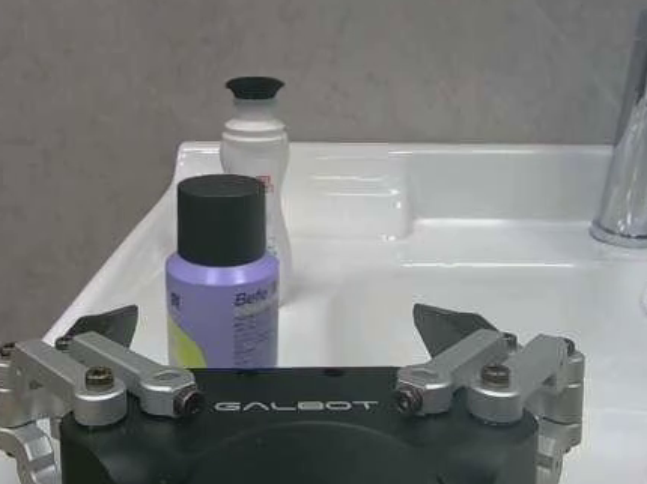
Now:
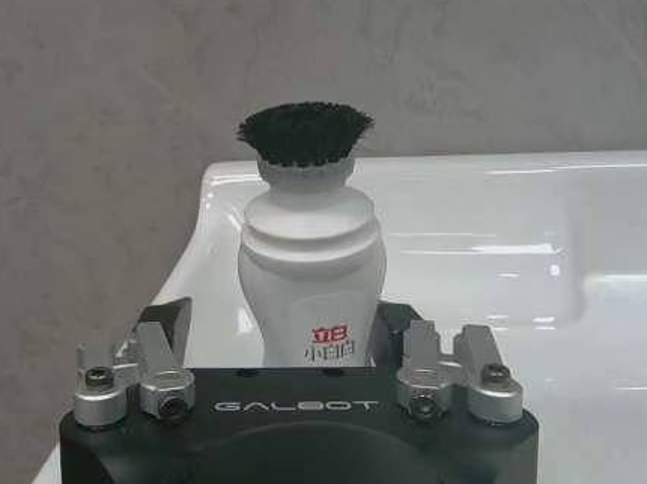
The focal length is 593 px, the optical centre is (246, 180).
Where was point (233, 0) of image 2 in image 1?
[205, 35]
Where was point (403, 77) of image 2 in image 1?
[311, 91]
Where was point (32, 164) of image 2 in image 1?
[52, 139]
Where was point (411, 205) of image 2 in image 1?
[312, 170]
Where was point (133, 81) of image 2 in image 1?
[133, 84]
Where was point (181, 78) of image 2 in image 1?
[166, 84]
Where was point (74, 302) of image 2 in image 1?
[71, 245]
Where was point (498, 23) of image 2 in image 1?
[368, 61]
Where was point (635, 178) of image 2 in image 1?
[444, 158]
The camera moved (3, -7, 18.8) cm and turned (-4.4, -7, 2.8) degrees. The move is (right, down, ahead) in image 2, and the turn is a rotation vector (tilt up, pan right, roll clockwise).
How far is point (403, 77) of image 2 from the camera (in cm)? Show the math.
Match in image 1: (311, 91)
Lens distortion: small
With the camera's turn undone = (311, 91) rotated by (4.4, 7, -2.8) degrees = (381, 36)
Parallax in y = 36 - 77 = -41 px
Pixels from centre = 36 - 180 = -144 px
Depth = (focal length * move down - pixels from centre * move ahead) / parallax = (593 * (-7) - (-144) * 18.8) / (-41) = (-4151 - (-2707.2)) / (-41) = -1443.8 / (-41) = 35.2 cm
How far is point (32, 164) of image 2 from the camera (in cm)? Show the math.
Match in image 1: (52, 139)
Lens distortion: small
With the camera's turn undone = (52, 139) rotated by (4.4, 7, -2.8) degrees = (126, 103)
Parallax in x = 126 - 32 = 94 px
Pixels from centre = 126 - 246 = -120 px
Depth = (focal length * move right - pixels from centre * move ahead) / parallax = (593 * 3 - (-120) * 18.8) / 94 = (1779 - (-2256)) / 94 = 4035 / 94 = 42.9 cm
